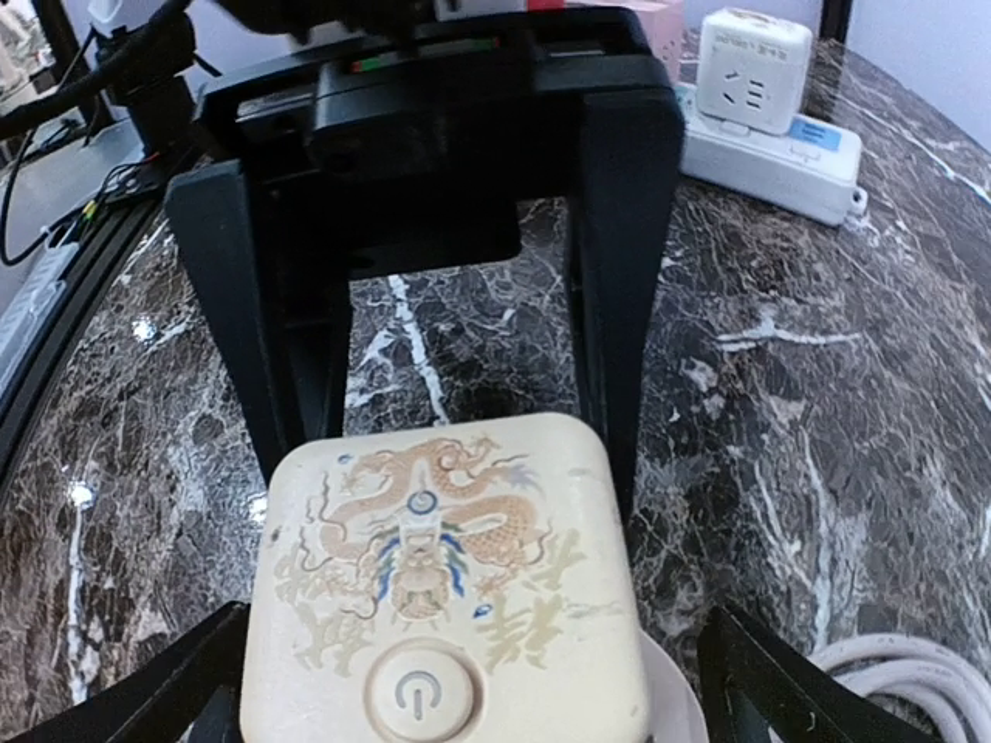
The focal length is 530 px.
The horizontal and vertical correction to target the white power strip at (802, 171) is 16.4 cm right and 8.4 cm up.
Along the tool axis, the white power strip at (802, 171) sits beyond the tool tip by 18.6 cm.
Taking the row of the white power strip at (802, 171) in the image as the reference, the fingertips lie below it.
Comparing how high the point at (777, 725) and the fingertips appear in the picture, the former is lower.
